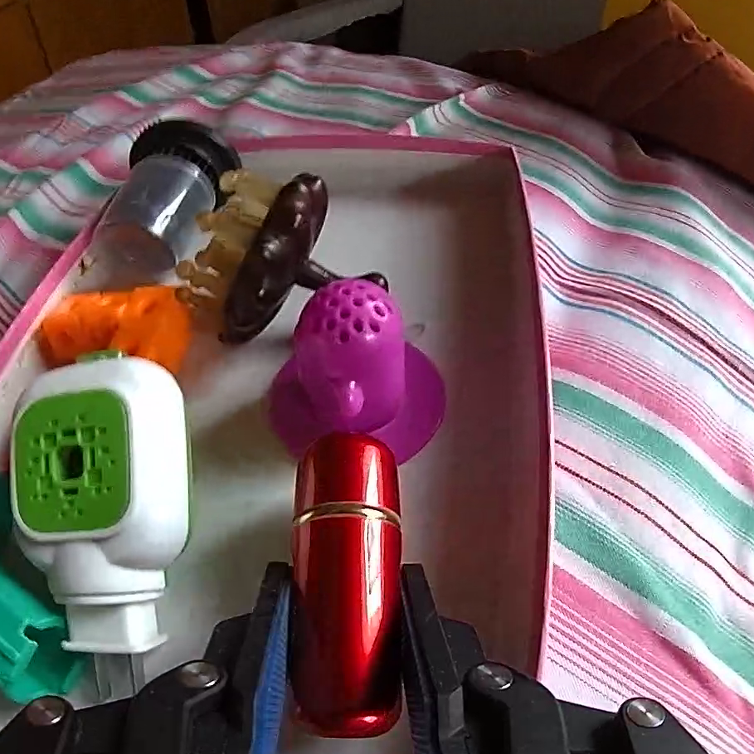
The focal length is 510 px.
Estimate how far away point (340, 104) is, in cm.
30.6
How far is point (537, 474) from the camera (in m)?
0.123
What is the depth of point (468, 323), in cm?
18.0
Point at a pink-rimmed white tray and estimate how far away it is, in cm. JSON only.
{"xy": [537, 362], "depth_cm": 13.9}
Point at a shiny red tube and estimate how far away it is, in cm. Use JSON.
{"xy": [346, 577], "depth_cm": 10.5}
